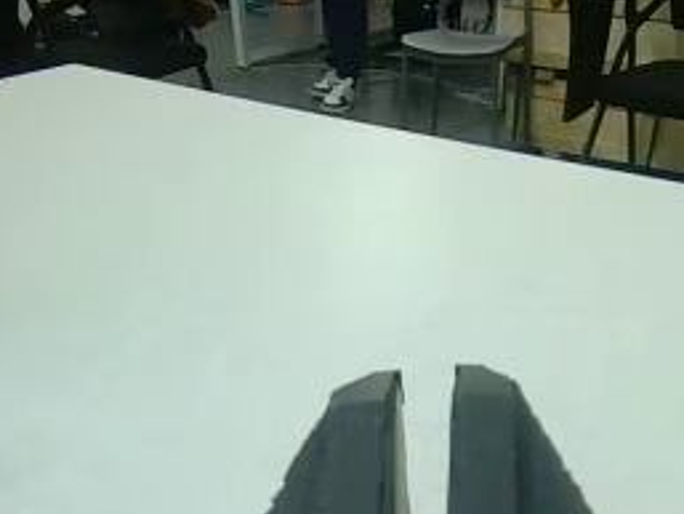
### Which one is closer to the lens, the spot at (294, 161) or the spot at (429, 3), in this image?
spot at (294, 161)

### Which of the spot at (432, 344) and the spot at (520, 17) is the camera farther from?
spot at (520, 17)

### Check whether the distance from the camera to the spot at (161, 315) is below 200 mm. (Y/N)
N

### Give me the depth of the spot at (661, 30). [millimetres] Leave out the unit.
2687

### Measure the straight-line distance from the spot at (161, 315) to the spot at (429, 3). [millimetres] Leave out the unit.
3238

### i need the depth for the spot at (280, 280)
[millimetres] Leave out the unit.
482

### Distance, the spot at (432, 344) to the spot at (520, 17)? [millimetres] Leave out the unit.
2794

